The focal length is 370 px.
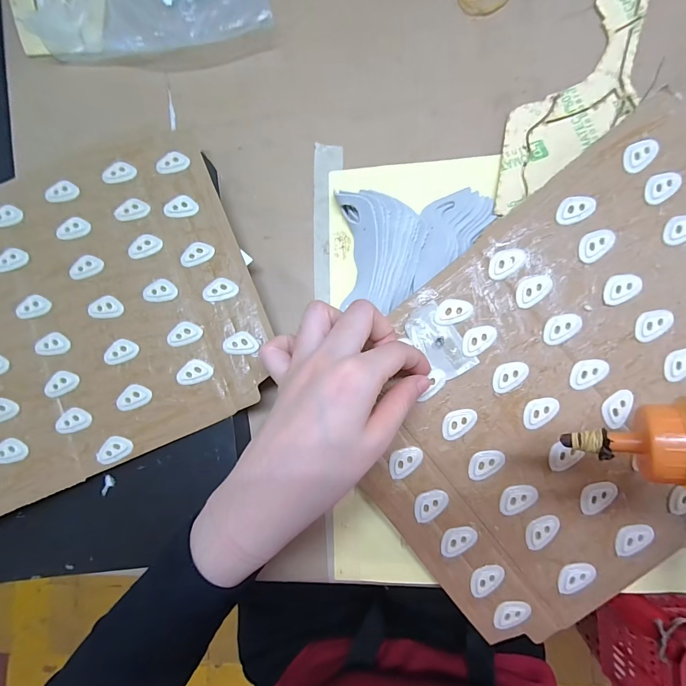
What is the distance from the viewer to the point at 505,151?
0.290 m

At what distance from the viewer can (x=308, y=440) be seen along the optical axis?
179 millimetres

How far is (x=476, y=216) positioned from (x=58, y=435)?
0.338 meters

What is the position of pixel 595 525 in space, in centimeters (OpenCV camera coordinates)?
(16.5, 12.0, 23.1)

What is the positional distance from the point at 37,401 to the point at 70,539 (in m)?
0.102

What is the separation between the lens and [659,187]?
0.809ft

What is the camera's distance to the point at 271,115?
1.066ft

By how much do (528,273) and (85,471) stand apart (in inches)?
13.16

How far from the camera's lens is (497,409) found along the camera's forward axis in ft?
0.802

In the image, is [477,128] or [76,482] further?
[477,128]

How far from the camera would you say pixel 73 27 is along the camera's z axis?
34.7cm

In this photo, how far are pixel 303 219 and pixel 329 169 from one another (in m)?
0.045

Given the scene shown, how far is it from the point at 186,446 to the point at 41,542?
0.418 feet

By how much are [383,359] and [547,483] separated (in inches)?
5.83

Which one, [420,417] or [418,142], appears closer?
[420,417]

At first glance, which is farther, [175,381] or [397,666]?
[397,666]

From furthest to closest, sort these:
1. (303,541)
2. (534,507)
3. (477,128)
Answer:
1. (477,128)
2. (303,541)
3. (534,507)

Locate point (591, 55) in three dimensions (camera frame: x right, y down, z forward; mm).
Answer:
(188, -215, 296)

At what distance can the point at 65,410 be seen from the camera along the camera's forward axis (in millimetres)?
266

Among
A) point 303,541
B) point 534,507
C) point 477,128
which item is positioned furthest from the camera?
point 477,128

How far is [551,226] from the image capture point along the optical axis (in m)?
0.252

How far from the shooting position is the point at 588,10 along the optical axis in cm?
30.1

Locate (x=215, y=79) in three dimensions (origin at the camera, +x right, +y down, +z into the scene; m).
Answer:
(-0.107, -0.222, 0.336)
